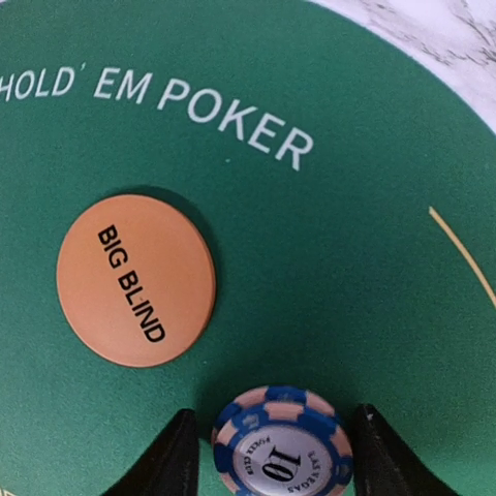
> Would it be a mistake to describe the chip @ <279, 448> as being to the left of the orange button @ <134, 271> in this photo?
a: yes
b: no
a: yes
> If you edit the photo so the chip @ <279, 448> and the orange button @ <134, 271> trade places, would the orange button @ <134, 271> then be on the right or left of the chip @ <279, 448>?
a: left
b: right
b: right
> If this picture were rotated 90 degrees clockwise, which of the orange button @ <134, 271> or the chip @ <279, 448> would be further left?
a: the orange button
b: the chip
b: the chip
